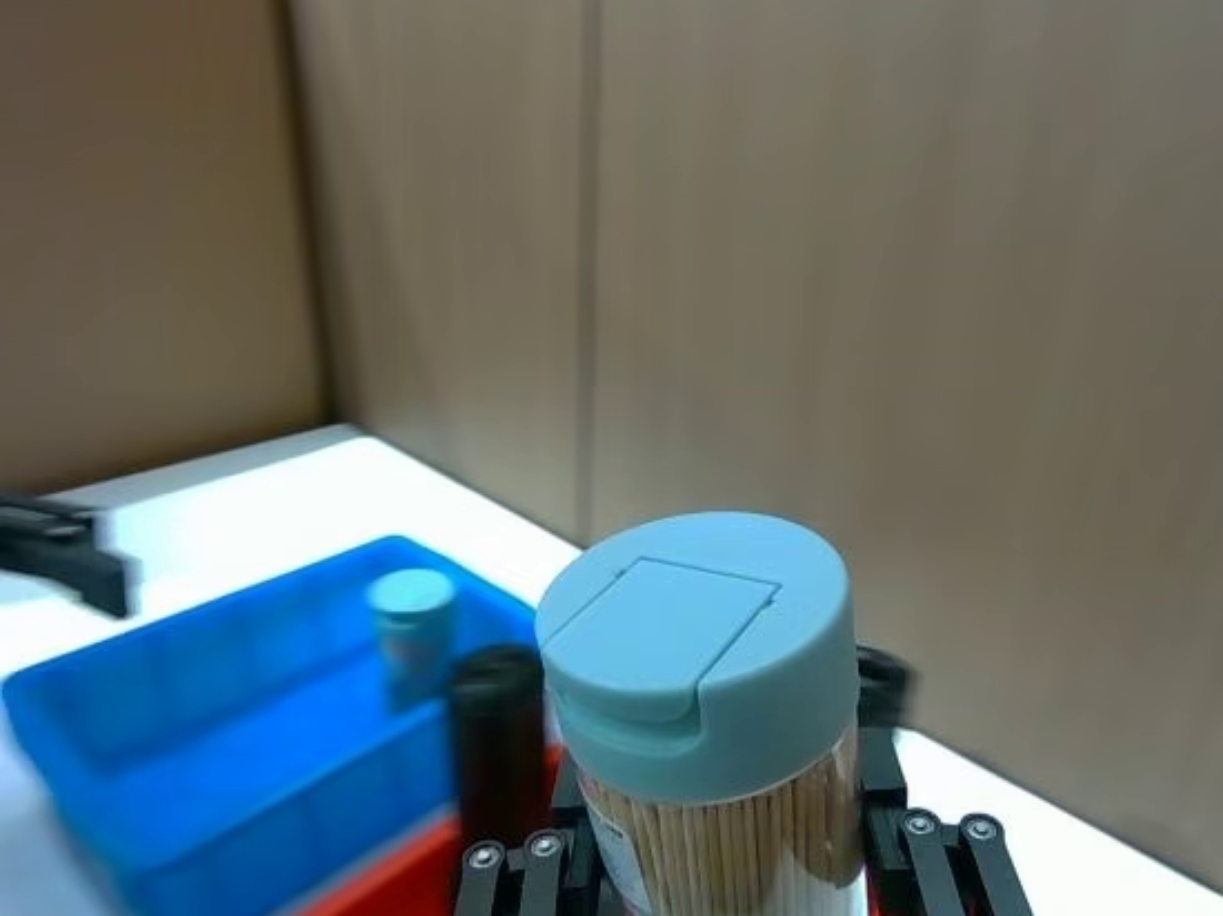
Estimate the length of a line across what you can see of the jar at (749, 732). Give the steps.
Real size ≈ 4.1 cm
Opposite edges: (565, 740), (854, 728)
Size in the image = √((854 − 565)² + (740 − 728)²) = 289 px
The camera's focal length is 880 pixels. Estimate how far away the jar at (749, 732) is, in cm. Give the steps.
Depth = focal length × real size / size in the image = 880 × 4.1 / 289 = 12.5 cm
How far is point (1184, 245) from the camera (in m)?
0.39
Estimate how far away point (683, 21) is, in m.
0.53
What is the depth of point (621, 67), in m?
0.57
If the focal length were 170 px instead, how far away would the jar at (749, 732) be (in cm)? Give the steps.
Depth = focal length × real size / size in the image = 170 × 4.1 / 289 = 2.4 cm
